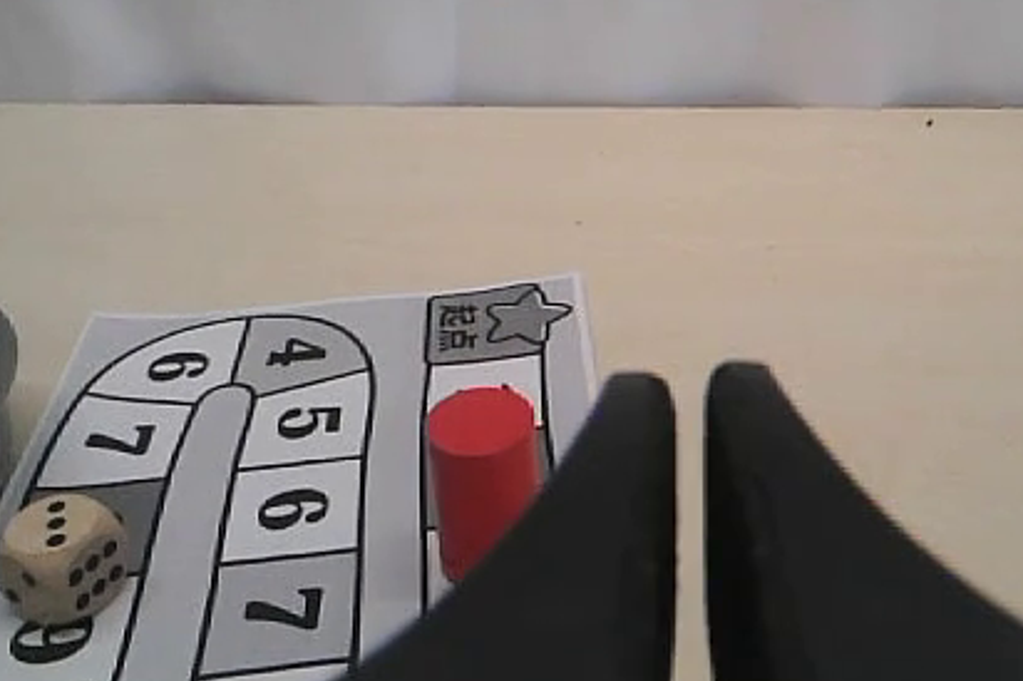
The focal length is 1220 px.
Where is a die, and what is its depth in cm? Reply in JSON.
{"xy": [60, 557], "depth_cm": 36.9}
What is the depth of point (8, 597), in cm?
39.0
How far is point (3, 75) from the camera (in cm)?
74.9
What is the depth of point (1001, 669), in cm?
6.4
